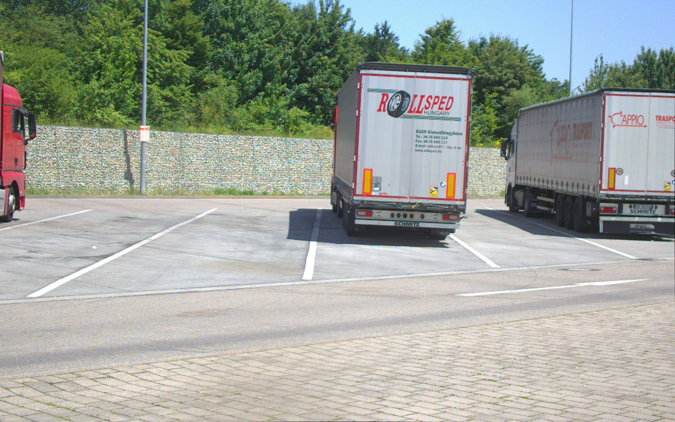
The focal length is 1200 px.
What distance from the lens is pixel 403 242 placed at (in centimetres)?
2764

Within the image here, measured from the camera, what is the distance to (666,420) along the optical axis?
7.47 metres

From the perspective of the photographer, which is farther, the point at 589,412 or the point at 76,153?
the point at 76,153

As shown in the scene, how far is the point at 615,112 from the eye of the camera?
31877 millimetres

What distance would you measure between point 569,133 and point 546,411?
3101 cm

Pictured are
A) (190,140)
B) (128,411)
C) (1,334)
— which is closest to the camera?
(128,411)

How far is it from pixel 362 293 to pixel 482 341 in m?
6.15

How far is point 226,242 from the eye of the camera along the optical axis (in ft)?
83.5

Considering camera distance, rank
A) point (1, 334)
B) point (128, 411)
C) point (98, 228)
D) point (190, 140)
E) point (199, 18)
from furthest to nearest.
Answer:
1. point (199, 18)
2. point (190, 140)
3. point (98, 228)
4. point (1, 334)
5. point (128, 411)

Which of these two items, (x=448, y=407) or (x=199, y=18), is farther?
(x=199, y=18)

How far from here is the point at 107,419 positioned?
275 inches

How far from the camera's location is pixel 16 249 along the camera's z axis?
72.3ft

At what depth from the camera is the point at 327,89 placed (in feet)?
195

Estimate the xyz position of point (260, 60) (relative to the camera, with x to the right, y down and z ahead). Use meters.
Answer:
(-3.56, -6.91, 57.22)

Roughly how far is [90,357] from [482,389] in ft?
11.6

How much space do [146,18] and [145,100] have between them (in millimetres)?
5043

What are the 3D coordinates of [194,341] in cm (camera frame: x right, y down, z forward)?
(-130, 124, 1117)

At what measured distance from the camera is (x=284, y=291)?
56.0 feet

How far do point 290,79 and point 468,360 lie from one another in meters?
49.8

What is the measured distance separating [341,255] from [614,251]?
731cm

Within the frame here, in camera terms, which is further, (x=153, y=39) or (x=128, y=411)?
(x=153, y=39)

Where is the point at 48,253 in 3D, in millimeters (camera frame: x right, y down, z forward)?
(-5123, 827, 21513)

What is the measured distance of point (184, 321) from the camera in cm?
1299
